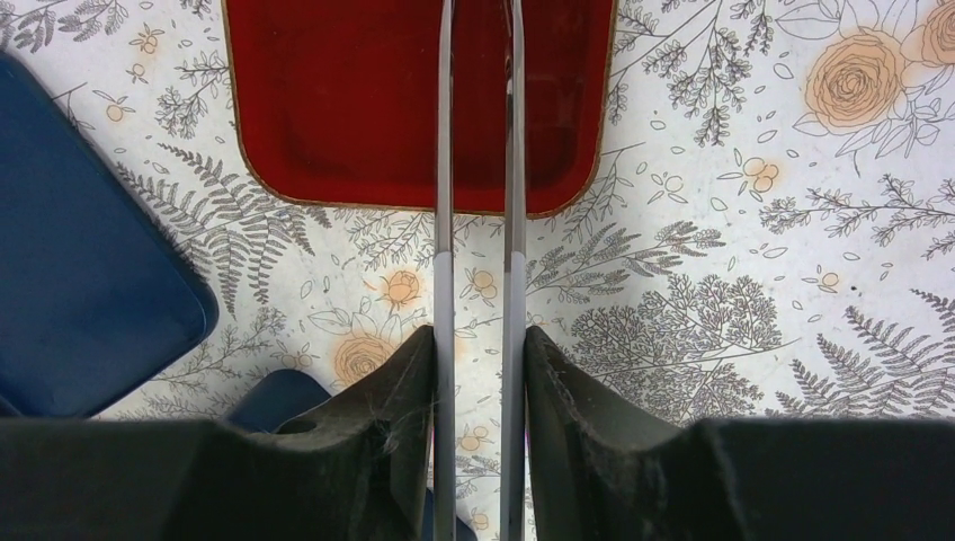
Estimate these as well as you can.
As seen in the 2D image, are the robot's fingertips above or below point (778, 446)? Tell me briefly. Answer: The robot's fingertips appear above point (778, 446) in the 2D image.
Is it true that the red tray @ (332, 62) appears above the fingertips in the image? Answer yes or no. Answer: Yes.
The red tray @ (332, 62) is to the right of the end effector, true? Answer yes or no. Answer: No.
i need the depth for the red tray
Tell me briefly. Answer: 9.1 inches from the camera.
